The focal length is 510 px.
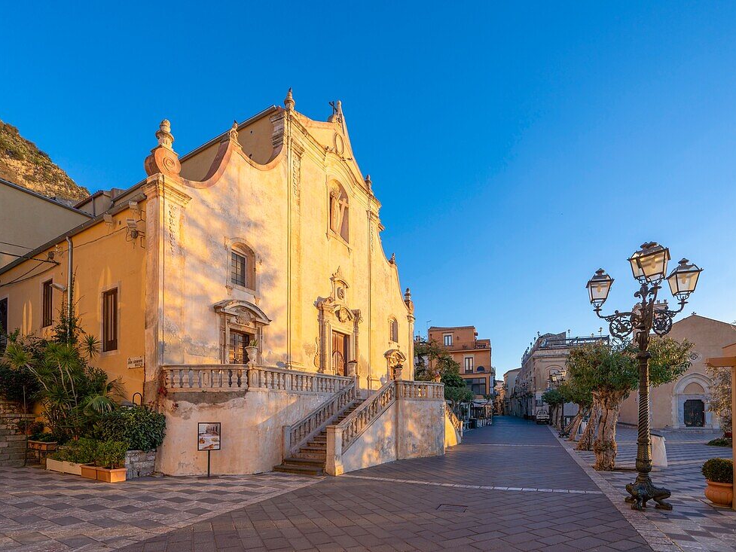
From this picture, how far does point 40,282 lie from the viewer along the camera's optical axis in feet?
61.6

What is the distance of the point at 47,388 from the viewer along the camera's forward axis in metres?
14.0

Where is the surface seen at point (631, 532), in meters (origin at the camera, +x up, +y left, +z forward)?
(-3.74, -3.85, 7.38)

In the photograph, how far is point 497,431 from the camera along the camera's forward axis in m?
38.0

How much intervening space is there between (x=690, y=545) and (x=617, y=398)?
28.2 feet

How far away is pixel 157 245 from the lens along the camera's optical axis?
539 inches

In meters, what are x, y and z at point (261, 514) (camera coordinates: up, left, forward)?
(-3.86, 1.73, 8.26)

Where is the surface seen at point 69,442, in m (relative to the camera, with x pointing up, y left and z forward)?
(-4.30, 7.70, 13.27)

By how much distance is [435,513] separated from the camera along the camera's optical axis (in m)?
8.52

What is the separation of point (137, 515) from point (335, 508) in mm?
3199

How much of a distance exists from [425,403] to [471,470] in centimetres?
395

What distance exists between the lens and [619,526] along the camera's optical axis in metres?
7.71

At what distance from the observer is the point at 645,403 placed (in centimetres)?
931

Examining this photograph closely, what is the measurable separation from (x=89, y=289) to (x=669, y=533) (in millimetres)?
15908

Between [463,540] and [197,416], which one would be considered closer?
[463,540]

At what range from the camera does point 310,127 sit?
2257 cm

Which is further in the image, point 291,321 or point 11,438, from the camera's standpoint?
point 291,321

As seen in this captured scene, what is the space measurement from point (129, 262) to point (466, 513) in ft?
36.6

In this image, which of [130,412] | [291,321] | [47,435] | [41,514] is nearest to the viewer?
[41,514]

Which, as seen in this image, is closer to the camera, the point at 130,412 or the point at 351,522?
the point at 351,522

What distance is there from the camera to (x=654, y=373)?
1329 cm

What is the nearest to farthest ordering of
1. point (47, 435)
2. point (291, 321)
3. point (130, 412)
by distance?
point (130, 412), point (47, 435), point (291, 321)

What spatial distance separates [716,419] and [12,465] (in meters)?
42.3
